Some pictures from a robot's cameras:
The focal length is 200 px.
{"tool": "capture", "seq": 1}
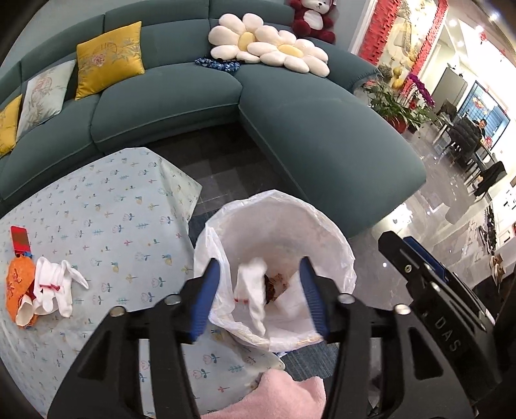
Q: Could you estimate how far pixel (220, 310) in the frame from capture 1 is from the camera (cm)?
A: Approximately 22.5 centimeters
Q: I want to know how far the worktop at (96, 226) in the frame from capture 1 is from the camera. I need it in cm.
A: Approximately 27.8 centimeters
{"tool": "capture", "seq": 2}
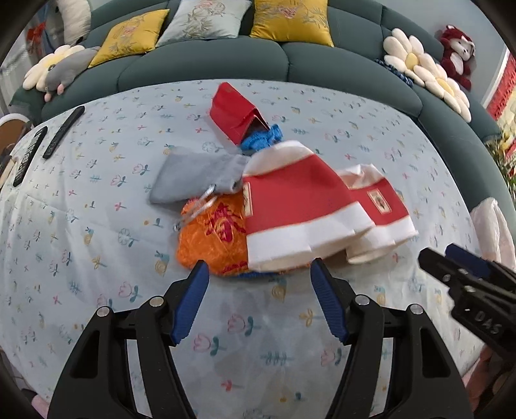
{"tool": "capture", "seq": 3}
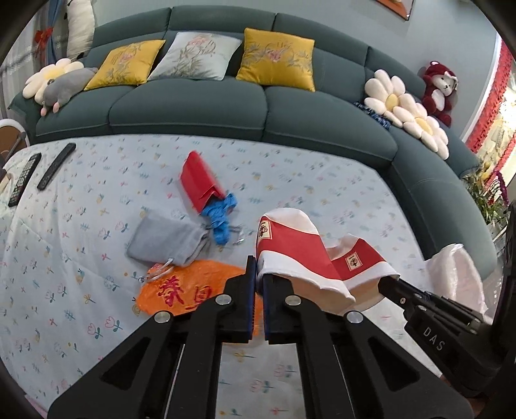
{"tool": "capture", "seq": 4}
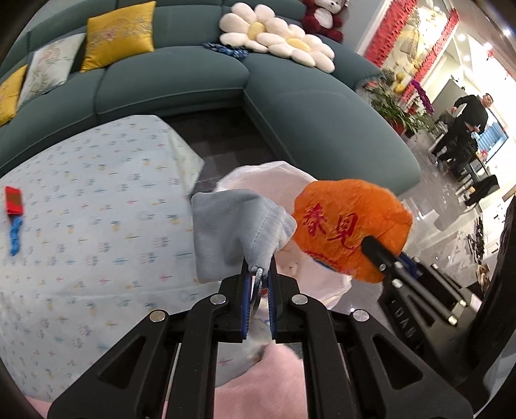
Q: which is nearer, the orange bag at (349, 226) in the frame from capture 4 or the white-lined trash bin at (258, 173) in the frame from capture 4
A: The orange bag
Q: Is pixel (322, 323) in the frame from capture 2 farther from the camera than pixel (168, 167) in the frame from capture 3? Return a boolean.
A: False
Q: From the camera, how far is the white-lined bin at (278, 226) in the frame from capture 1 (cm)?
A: Approximately 40.3 centimeters
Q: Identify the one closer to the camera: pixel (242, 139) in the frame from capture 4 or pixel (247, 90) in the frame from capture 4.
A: Pixel (247, 90) in the frame from capture 4
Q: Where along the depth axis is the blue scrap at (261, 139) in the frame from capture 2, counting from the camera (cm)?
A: Approximately 20.6 centimeters
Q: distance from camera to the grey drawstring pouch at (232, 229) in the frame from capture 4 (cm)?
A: Approximately 13.3 centimeters
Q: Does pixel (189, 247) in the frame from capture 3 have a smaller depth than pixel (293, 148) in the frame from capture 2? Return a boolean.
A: False
